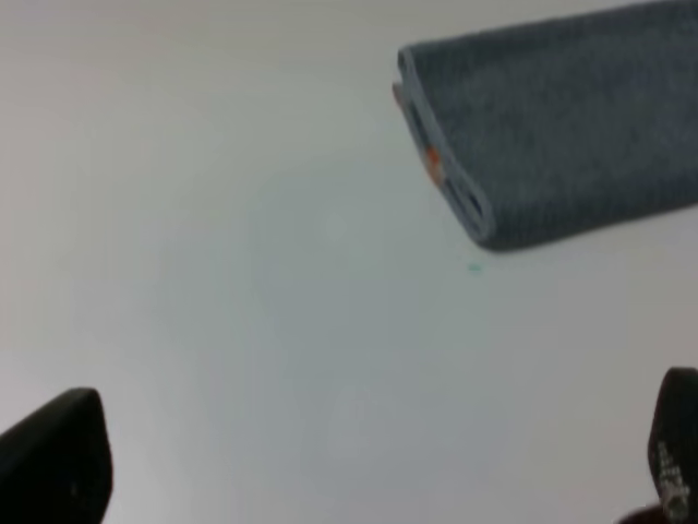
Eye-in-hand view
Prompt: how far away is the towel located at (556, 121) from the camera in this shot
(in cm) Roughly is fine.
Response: 48 cm

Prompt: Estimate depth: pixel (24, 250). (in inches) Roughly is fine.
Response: 16 in

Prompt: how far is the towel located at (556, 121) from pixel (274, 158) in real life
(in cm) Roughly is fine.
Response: 20 cm

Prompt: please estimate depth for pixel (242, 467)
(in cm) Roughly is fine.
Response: 35 cm

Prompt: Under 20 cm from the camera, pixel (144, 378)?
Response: no

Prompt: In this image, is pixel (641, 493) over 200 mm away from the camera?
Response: yes

